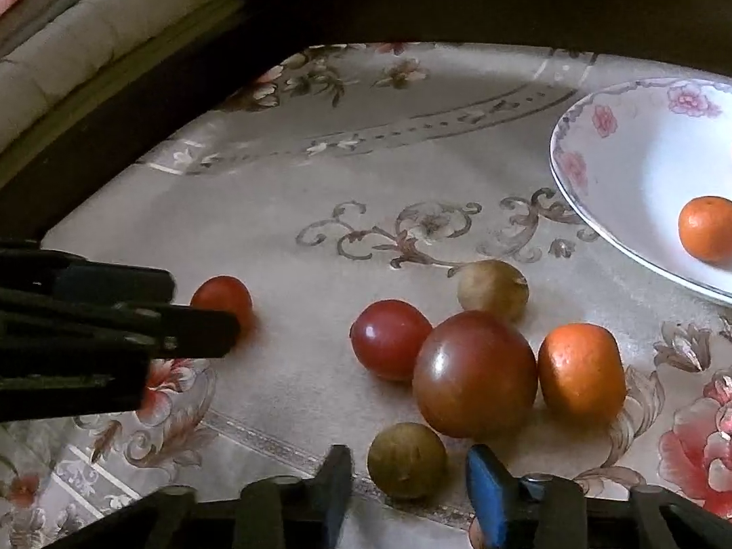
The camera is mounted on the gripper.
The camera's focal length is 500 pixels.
Would the brown-green fruit make it through a 1cm-wide passage?
Options: No | Yes
-> No
Which is nearer to the camera, would you say: the white plate or the brown-green fruit?
Options: the brown-green fruit | the white plate
-> the brown-green fruit
Please determine how far apart the brown-green fruit at pixel (407, 460) and the white plate at pixel (632, 176) are.
Options: 18.8cm | 27.1cm
-> 18.8cm
